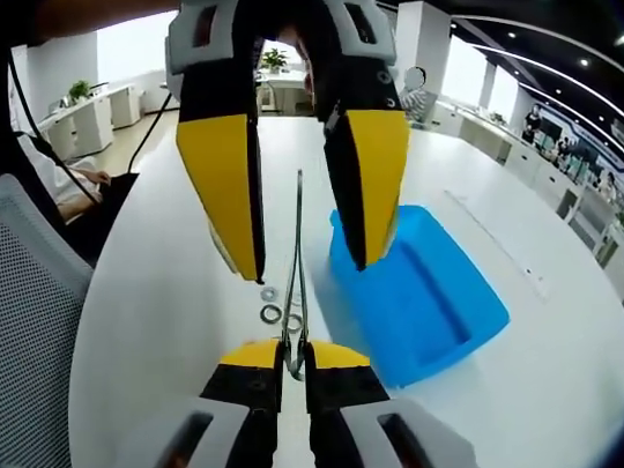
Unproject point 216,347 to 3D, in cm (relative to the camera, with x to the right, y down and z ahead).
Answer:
(-7.3, 8.9, 16.6)

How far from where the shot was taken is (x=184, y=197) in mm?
312

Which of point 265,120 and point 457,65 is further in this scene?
point 457,65

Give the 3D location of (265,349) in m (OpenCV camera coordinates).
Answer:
(-0.019, 0.049, 0.094)

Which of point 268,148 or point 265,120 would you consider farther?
point 265,120

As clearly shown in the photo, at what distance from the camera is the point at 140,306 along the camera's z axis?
0.176 metres

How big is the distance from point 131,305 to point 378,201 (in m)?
0.226

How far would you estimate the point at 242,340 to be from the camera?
17.6 cm

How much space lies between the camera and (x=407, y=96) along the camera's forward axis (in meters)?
1.907

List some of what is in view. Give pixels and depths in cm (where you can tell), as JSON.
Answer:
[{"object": "blue container", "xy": [436, 296], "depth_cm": 23.0}, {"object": "tweezers", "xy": [298, 250]}]

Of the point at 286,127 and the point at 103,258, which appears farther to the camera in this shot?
the point at 286,127

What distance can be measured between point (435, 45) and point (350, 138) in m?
4.689

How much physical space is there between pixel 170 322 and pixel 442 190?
495 mm

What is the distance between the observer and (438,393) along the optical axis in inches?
6.00

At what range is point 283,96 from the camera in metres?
2.515

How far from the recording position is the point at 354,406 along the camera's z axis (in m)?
0.058

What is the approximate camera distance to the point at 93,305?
0.158 m

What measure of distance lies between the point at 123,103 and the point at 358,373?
4335 mm
